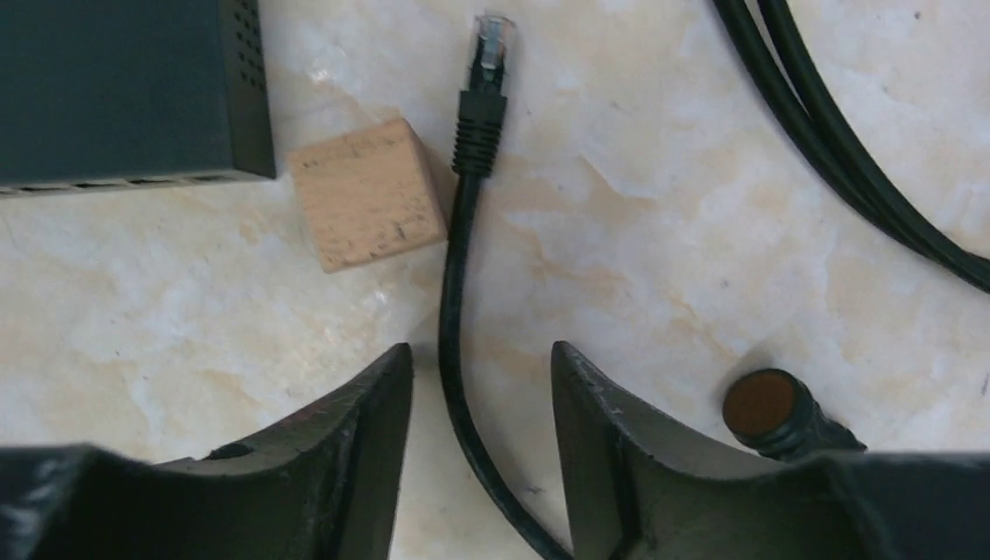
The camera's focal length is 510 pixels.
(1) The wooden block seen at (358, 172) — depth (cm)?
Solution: It's roughly 11.8cm from the lens.
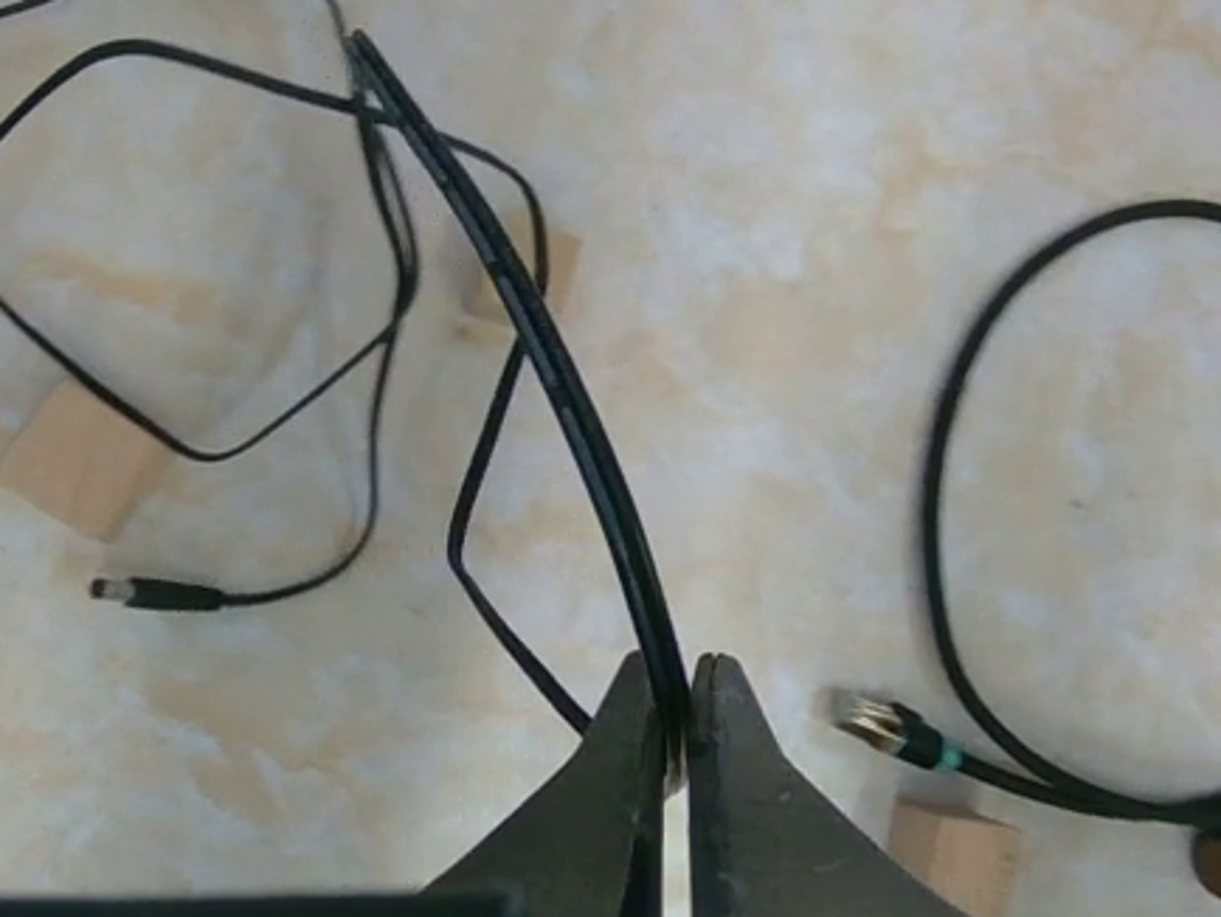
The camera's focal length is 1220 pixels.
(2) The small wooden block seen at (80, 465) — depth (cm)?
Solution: It's roughly 30.2cm from the lens.
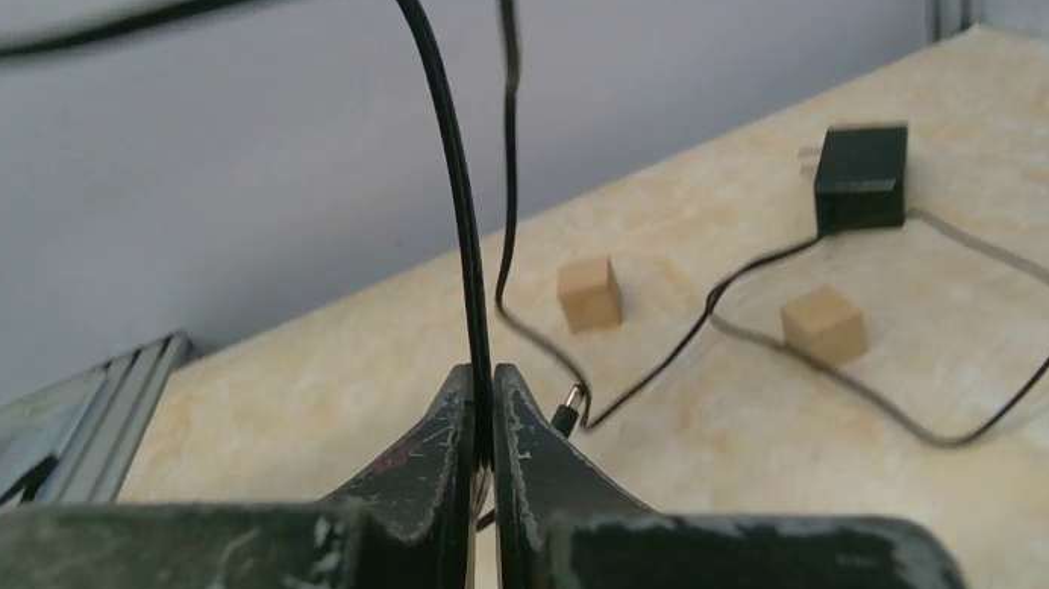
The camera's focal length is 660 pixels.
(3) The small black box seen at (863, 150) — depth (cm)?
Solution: It's roughly 37.1cm from the lens.
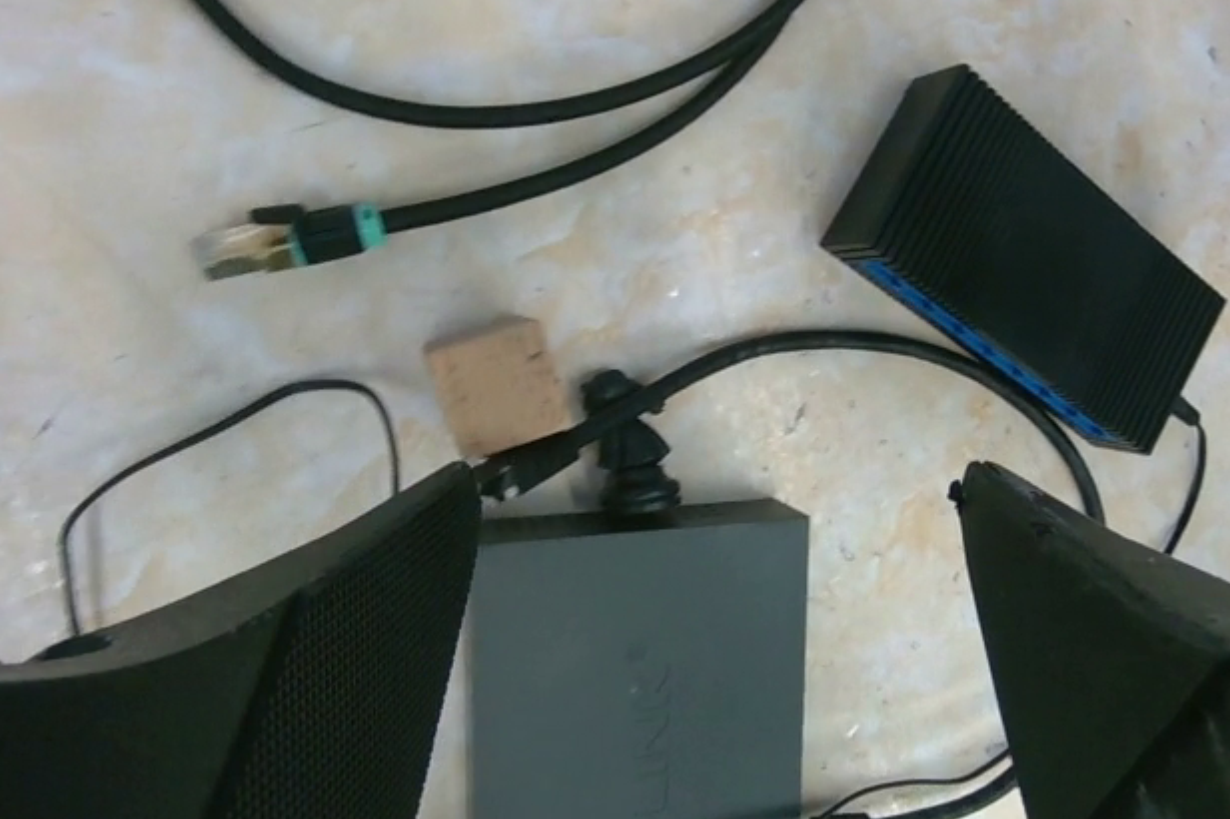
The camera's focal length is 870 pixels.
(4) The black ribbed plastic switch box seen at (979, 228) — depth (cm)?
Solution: It's roughly 27.2cm from the lens.
